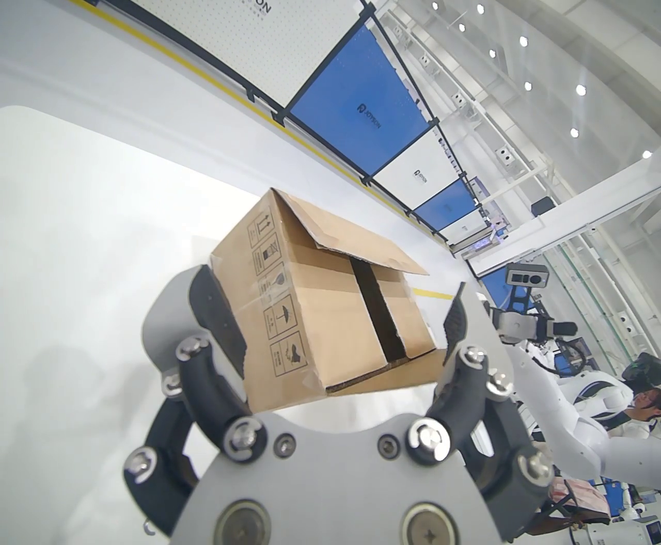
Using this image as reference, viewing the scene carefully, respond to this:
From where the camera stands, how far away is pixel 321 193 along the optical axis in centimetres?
228.5

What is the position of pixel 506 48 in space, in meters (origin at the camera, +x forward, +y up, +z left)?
(4.844, 4.819, -3.626)

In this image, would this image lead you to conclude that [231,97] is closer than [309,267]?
No

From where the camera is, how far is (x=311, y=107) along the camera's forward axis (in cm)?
230.0

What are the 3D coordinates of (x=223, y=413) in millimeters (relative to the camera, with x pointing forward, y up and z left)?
(67, -39, 32)

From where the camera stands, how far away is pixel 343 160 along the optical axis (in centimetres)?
299.6

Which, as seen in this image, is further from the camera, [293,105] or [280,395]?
[293,105]

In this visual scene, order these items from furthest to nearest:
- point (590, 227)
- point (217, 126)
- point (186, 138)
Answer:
point (590, 227) > point (217, 126) > point (186, 138)

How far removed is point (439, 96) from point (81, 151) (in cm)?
680.3

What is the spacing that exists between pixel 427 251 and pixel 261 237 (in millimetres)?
4273

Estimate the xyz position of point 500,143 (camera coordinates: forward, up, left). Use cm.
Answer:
(541.5, 291.4, -366.8)

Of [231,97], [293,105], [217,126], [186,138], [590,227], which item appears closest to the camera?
[186,138]

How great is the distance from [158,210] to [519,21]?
744.0 cm

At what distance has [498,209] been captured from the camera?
5.67 meters

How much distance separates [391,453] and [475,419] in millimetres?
26

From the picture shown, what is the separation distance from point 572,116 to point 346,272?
7218 mm

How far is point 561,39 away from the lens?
3911mm

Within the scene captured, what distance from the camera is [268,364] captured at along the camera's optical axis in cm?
25.7

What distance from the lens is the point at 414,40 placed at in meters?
5.01

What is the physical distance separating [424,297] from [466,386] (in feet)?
10.51

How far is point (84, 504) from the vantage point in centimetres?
17.4

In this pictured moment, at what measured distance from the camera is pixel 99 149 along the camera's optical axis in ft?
1.04

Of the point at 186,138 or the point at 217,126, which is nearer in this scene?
the point at 186,138
